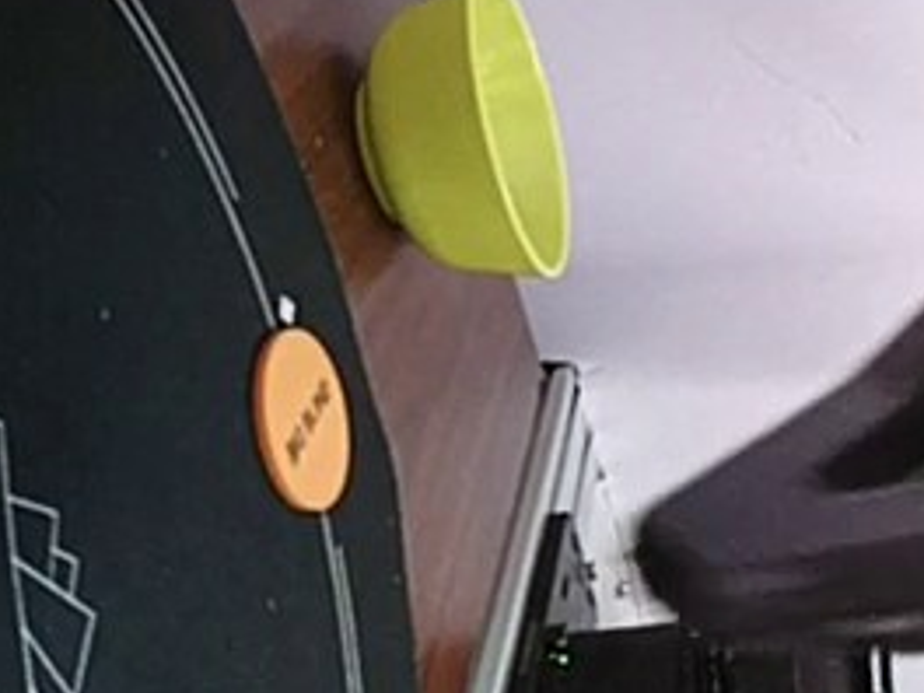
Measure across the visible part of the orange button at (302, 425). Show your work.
Actual size: about 4.9 cm
Endpoints: (290, 327), (313, 511)
Apparent size = sqrt((313 - 290)^2 + (511 - 327)^2) = 185 px
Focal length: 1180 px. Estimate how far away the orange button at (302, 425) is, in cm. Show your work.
Depth = focal length * actual size / apparent size = 1180 * 4.9 / 185 = 31.3 cm
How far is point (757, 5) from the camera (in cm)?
50.6
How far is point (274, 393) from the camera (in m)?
0.296
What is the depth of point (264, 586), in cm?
28.5
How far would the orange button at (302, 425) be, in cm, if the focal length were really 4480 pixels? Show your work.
Depth = focal length * actual size / apparent size = 4480 * 4.9 / 185 = 118.7 cm
